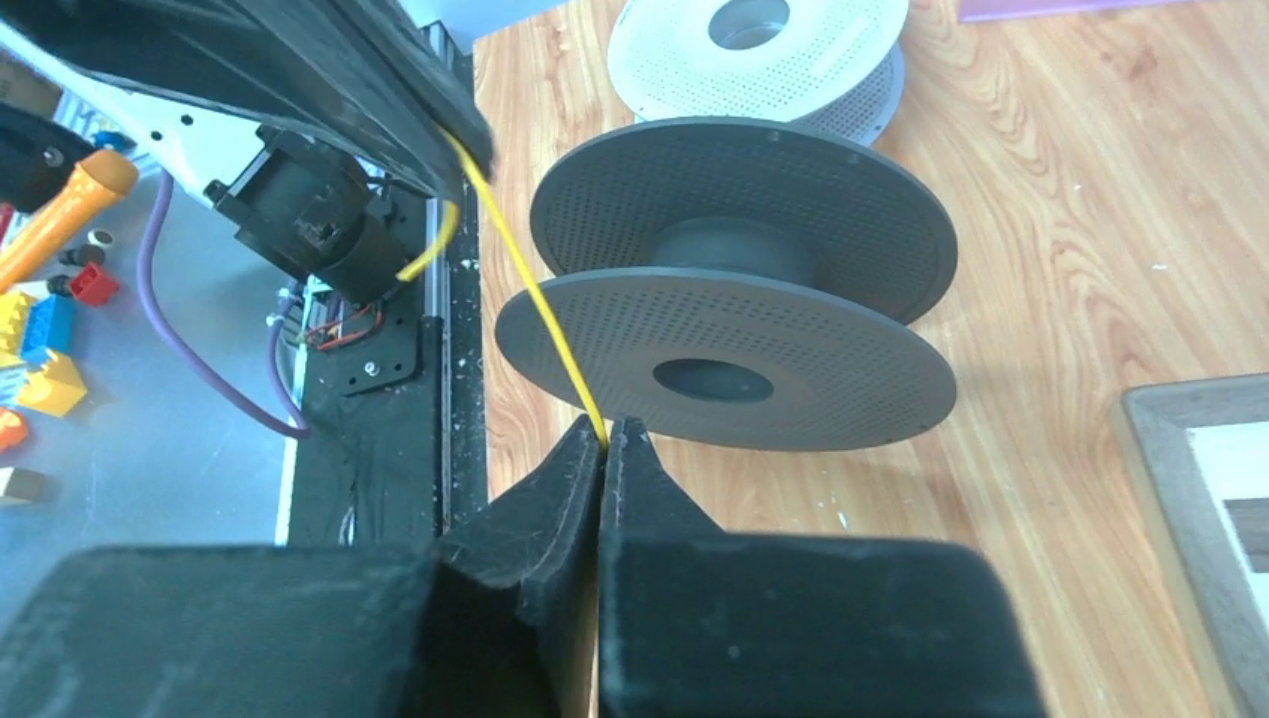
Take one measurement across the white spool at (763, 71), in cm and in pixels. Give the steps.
True size ~ 20.5 cm
Opposite edges: (611, 71), (903, 71)
Size in the image = 903 - 611 = 292 px
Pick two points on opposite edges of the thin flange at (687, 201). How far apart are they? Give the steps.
True size ~ 17.1 cm
Opposite edges: (543, 181), (955, 238)
Size in the image = sqrt((955 - 543)**2 + (238 - 181)**2) = 416 px
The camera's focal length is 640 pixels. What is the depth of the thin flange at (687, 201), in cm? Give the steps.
Depth = focal length * true size / size in the image = 640 * 17.1 / 416 = 26.3 cm
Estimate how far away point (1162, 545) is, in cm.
28.5
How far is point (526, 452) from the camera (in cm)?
42.1
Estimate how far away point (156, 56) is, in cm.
11.5
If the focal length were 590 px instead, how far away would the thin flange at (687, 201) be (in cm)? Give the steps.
Depth = focal length * true size / size in the image = 590 * 17.1 / 416 = 24.3 cm
